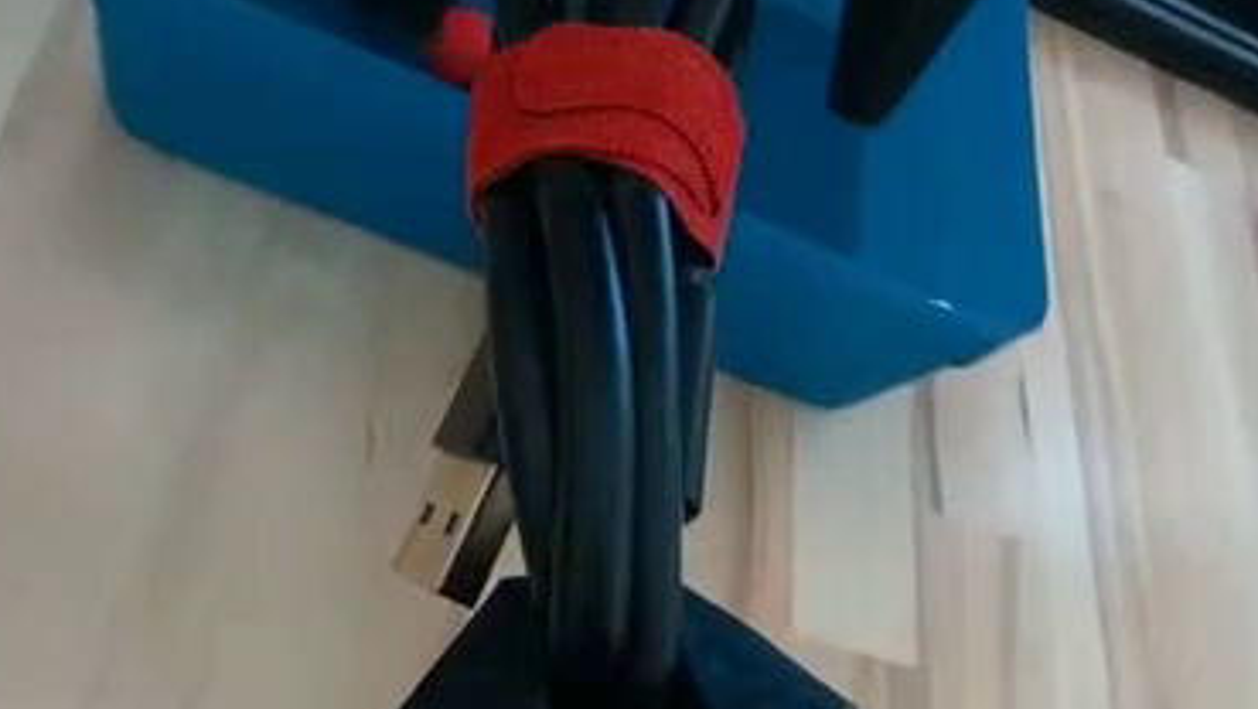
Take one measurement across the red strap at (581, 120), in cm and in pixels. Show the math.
Actual span ≈ 2.7 cm
Edge pixels: (472, 96), (742, 156)
Apparent span = √((742 - 472)² + (156 - 96)²) = 277 px
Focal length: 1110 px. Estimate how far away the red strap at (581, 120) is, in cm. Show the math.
Depth = focal length × actual span / apparent span = 1110 × 2.7 / 277 = 10.8 cm
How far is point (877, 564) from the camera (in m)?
0.322
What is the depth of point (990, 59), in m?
0.345
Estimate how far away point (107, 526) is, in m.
0.247
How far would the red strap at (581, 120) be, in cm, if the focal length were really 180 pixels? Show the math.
Depth = focal length × actual span / apparent span = 180 × 2.7 / 277 = 1.8 cm
